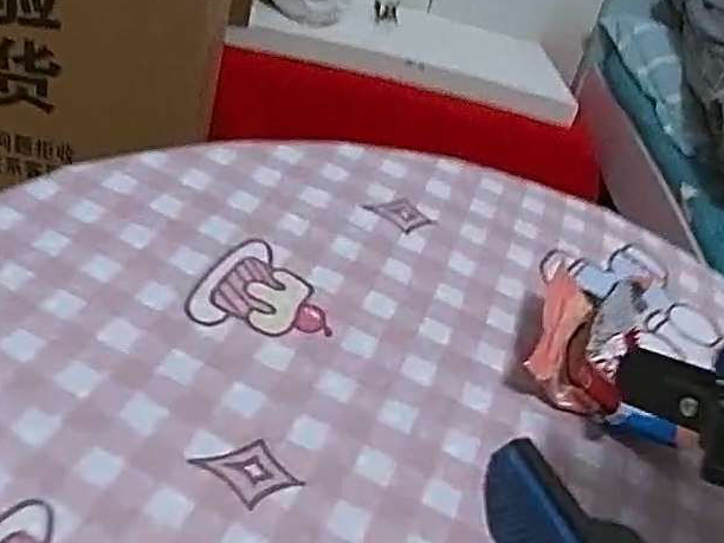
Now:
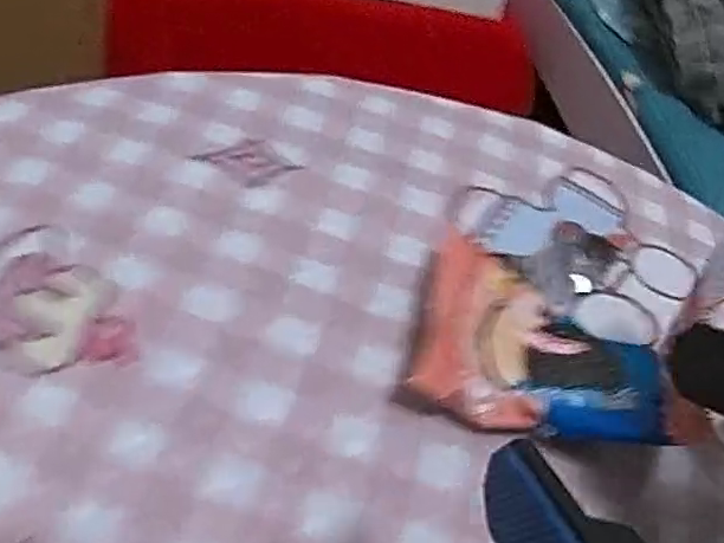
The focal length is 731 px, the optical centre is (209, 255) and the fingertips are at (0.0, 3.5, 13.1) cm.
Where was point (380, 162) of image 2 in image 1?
[492, 225]
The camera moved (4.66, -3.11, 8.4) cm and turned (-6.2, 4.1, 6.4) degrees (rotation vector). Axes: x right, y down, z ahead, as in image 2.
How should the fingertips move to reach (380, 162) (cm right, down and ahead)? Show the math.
Same point in image 1: (492, 225)
Lens distortion: too large to triangulate
Depth ≈ 25.5 cm
Right of the camera = (x - centre x) * depth / focal length = (380 - 209) * 25.5 / 731 = 6.0 cm
Down from the camera = (y - centre y) * depth / focal length = (162 - 255) * 25.5 / 731 = -3.2 cm
From the fingertips = (right, down, depth) - fingertips = (6.0, -3.2, 25.5) - (0.0, 3.5, 13.1) = (6.0, -6.7, 12.4) cm
Would closing now pinch that exact spot? no
